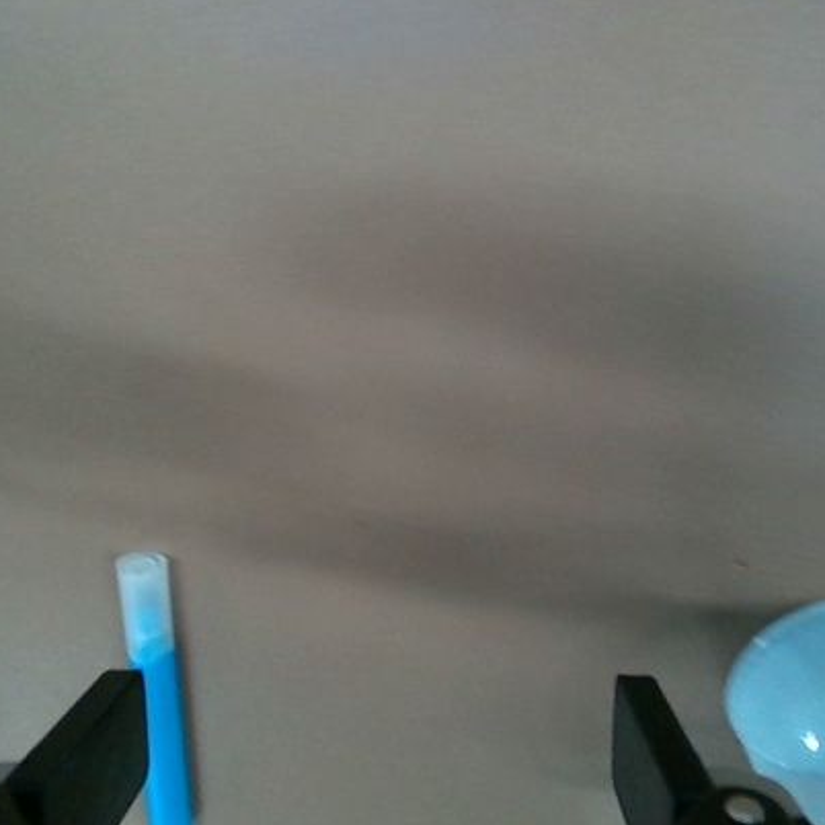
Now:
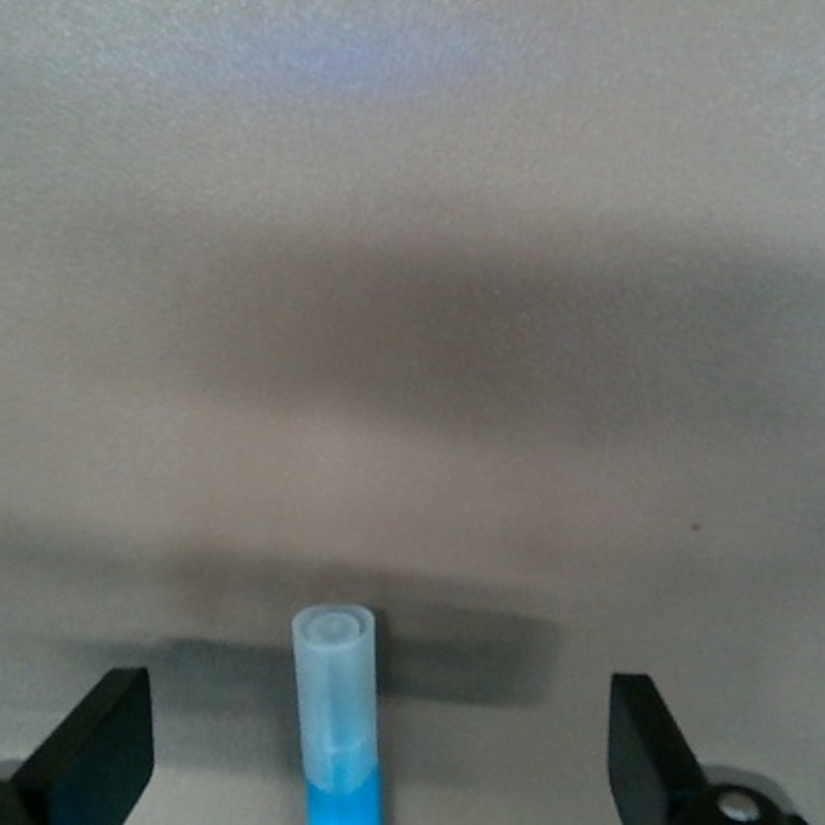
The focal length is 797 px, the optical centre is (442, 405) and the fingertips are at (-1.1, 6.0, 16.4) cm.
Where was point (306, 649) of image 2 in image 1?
[123, 578]
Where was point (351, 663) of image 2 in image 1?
[151, 587]
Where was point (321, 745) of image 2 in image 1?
[134, 634]
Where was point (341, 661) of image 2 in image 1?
[144, 585]
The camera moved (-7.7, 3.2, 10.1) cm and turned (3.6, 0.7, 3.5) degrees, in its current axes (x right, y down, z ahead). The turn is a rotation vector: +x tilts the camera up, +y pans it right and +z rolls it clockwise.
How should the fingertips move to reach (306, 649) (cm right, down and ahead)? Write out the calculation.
Same point in image 1: (123, 578)
Lens distortion: small
With the camera's turn undone = (123, 578) rotated by (-3.6, -0.7, -3.5) degrees = (119, 652)
Disparity in x = 119 - 306 = -187 px
Pixels from centre = 119 - 442 = -323 px
Depth = (focal length * move right - pixels from centre * move ahead) / disparity = (797 * (-7.7) - (-323) * 10.1) / (-187) = (-6136.9 - (-3262.3)) / (-187) = -2874.6 / (-187) = 15.4 cm
Right of the camera = (x - centre x) * depth / focal length = (306 - 442) * 15.4 / 797 = -2.6 cm
Down from the camera = (y - centre y) * depth / focal length = (649 - 405) * 15.4 / 797 = 4.7 cm
From the fingertips = (right, down, depth) - fingertips = (-2.6, 4.7, 15.4) - (-1.1, 6.0, 16.4) = (-1.5, -1.3, -1.0) cm
Between the fingers? maybe
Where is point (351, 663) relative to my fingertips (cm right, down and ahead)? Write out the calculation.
Same point in image 1: (151, 587)
Lens distortion: small
With the camera's turn undone = (151, 587) rotated by (-3.6, -0.7, -3.5) degrees = (148, 660)
Disparity in x = 148 - 351 = -203 px
Pixels from centre = 148 - 442 = -294 px
Depth = (focal length * move right - pixels from centre * move ahead) / disparity = (797 * (-7.7) - (-294) * 10.1) / (-203) = (-6136.9 - (-2969.4)) / (-203) = -3167.5 / (-203) = 15.6 cm
Right of the camera = (x - centre x) * depth / focal length = (351 - 442) * 15.6 / 797 = -1.8 cm
Down from the camera = (y - centre y) * depth / focal length = (663 - 405) * 15.6 / 797 = 5.0 cm
From the fingertips = (right, down, depth) - fingertips = (-1.8, 5.0, 15.6) - (-1.1, 6.0, 16.4) = (-0.7, -1.0, -0.8) cm
Between the fingers? yes
